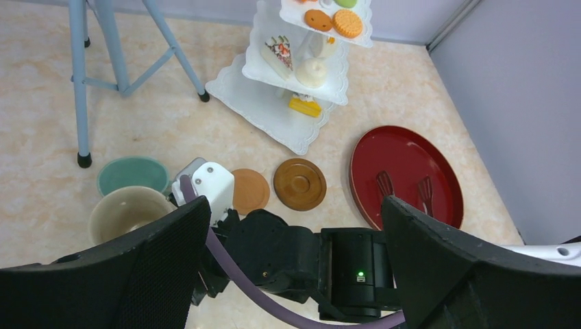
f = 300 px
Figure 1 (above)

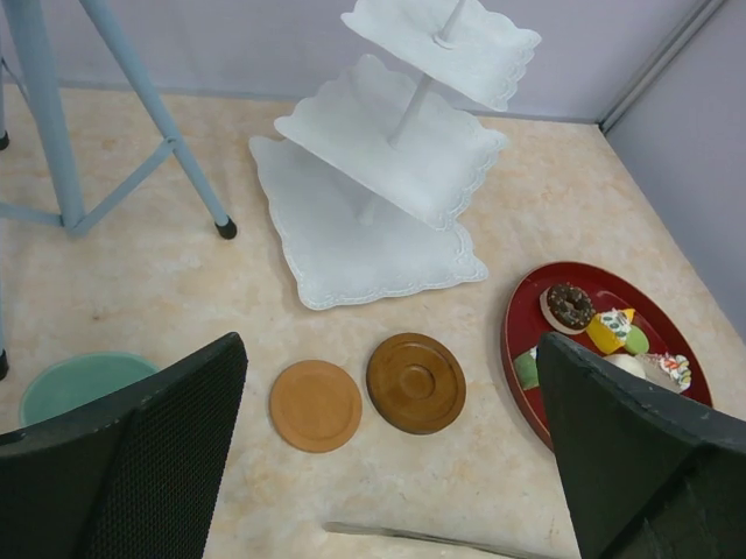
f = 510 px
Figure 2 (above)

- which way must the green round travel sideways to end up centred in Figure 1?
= right
